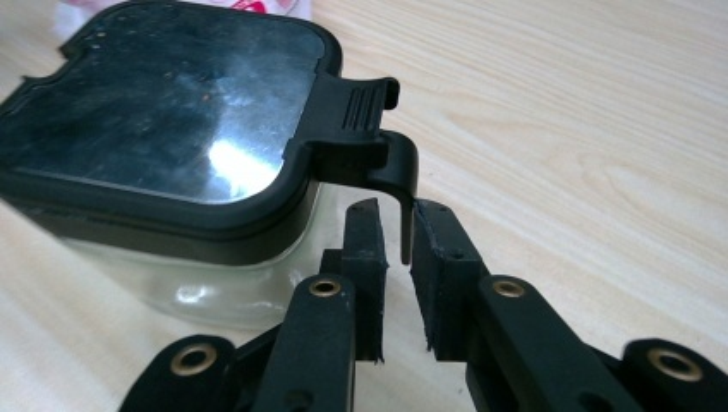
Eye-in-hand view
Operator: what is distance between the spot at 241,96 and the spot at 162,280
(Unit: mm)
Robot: 93 millimeters.
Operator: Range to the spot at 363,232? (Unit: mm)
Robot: 88 millimeters.
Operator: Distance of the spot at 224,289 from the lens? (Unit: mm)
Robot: 145 millimeters.
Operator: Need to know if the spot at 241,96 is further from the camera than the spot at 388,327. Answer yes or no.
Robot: No.
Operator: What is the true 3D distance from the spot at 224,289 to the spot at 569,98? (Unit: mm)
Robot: 228 millimeters.
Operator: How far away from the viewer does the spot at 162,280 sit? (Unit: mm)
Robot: 151 millimeters.
